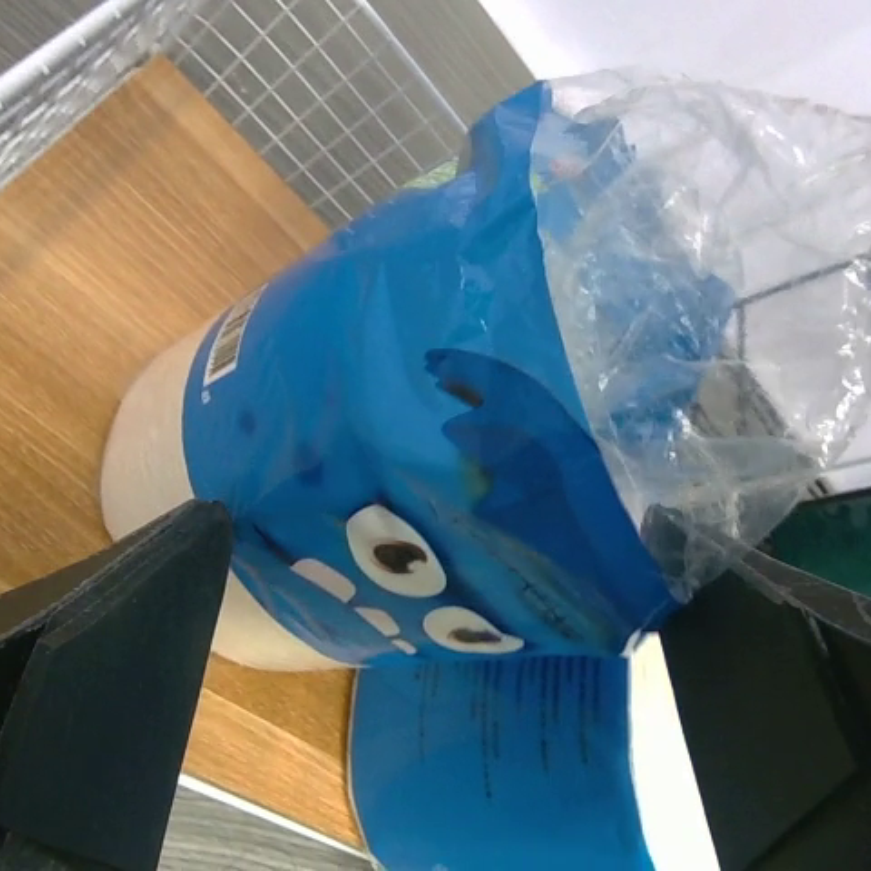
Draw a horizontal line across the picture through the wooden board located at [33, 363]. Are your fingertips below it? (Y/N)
Y
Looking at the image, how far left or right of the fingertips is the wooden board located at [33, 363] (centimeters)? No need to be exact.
left 11 cm
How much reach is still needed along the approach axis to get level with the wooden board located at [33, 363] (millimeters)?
~59 mm
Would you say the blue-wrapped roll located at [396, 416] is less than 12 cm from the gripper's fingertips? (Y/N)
Y
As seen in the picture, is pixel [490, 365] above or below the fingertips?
above
